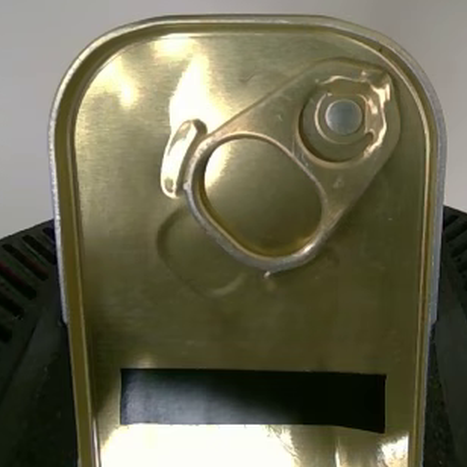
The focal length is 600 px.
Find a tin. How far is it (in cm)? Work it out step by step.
Pixel: (250, 319)
Edge pixels: (62, 281), (437, 281)
Size in the image = 437 − 62 = 375 px
Physical size ≈ 5.3 cm
Distance = focal length × physical size / size in the image = 600 × 5.3 / 375 = 8.5 cm
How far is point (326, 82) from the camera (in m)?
0.081
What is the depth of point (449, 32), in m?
0.228
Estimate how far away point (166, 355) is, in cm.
8.7
